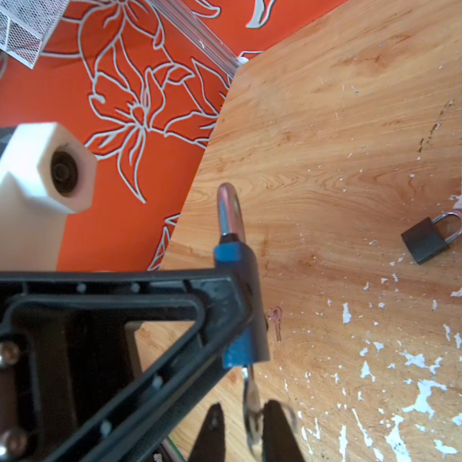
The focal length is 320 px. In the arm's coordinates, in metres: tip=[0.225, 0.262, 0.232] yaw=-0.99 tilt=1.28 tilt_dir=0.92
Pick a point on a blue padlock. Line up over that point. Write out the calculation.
Blue padlock: at (236, 254)
Going straight down, the gripper lands at: (241, 418)
Offset right in the picture ≈ 0.015 m
Offset up in the picture ≈ 0.039 m
Picture right, in the arm's axes = (cos(yaw), sin(yaw)) = (cos(-0.99), sin(-0.99)) = (0.549, -0.836)
Picture up, in the arm's axes = (-sin(yaw), cos(yaw)) = (0.836, 0.549)
Move = offset right × picture right + offset up × picture up = 0.015 × (0.549, -0.836) + 0.039 × (0.836, 0.549) = (0.041, 0.009) m
New position = tip + move = (0.225, 0.262) + (0.041, 0.009) = (0.266, 0.271) m
Length of the move = √(0.041² + 0.009²) = 0.042 m
Lined up before the move (within 0.02 m)? 0.042 ≥ 0.02, so no
